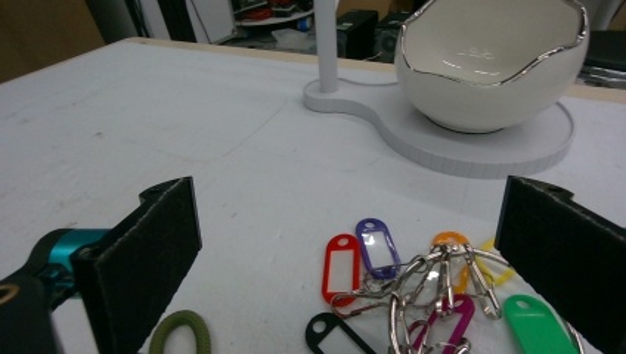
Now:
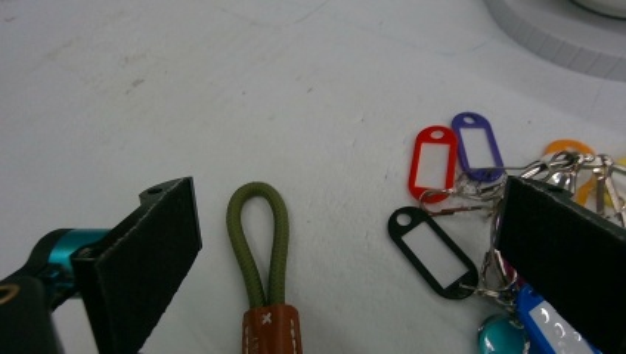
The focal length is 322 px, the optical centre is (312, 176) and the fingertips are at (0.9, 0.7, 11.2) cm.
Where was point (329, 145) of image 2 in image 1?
[251, 264]
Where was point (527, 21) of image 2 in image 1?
[404, 140]
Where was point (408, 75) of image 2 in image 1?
[317, 192]
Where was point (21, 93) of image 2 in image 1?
out of view
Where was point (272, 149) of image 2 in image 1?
[198, 275]
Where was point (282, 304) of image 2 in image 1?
out of view
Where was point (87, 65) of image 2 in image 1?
[20, 214]
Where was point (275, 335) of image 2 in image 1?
out of view
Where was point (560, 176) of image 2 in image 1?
[439, 265]
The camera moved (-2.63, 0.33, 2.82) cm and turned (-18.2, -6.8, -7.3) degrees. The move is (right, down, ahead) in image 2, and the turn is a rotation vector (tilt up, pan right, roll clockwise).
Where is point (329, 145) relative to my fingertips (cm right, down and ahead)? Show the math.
Same point in image 1: (251, 264)
Lens distortion: small
Corrected for the turn = (251, 264) rotated by (18.2, 6.8, 7.3) degrees = (288, 154)
Disparity in x = 288 - 329 = -41 px
Pixels from centre = 288 - 312 = -24 px
Depth = (focal length * move right - pixels from centre * move ahead) / disparity = (322 * (-2.63) - (-24) * 2.82) / (-41) = (-846.86 - (-67.68)) / (-41) = -779.18 / (-41) = 19.0 cm
Right of the camera = (x - centre x) * depth / focal length = (329 - 312) * 19.0 / 322 = 1.0 cm
Down from the camera = (y - centre y) * depth / focal length = (145 - 176) * 19.0 / 322 = -1.8 cm
From the fingertips = (right, down, depth) - fingertips = (1.0, -1.8, 19.0) - (0.9, 0.7, 11.2) = (0.1, -2.5, 7.8) cm
Between the fingers? no
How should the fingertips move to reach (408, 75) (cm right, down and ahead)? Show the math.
Same point in image 1: (317, 192)
Lens distortion: small
Corrected for the turn = (317, 192) rotated by (18.2, 6.8, 7.3) degrees = (361, 90)
Disparity in x = 361 - 408 = -47 px
Pixels from centre = 361 - 312 = 49 px
Depth = (focal length * move right - pixels from centre * move ahead) / disparity = (322 * (-2.63) - 49 * 2.82) / (-47) = (-846.86 - 138.18) / (-47) = -985.04 / (-47) = 21.0 cm
Right of the camera = (x - centre x) * depth / focal length = (408 - 312) * 21.0 / 322 = 6.3 cm
Down from the camera = (y - centre y) * depth / focal length = (75 - 176) * 21.0 / 322 = -6.6 cm
From the fingertips = (right, down, depth) - fingertips = (6.3, -6.6, 21.0) - (0.9, 0.7, 11.2) = (5.4, -7.3, 9.8) cm
Between the fingers? no
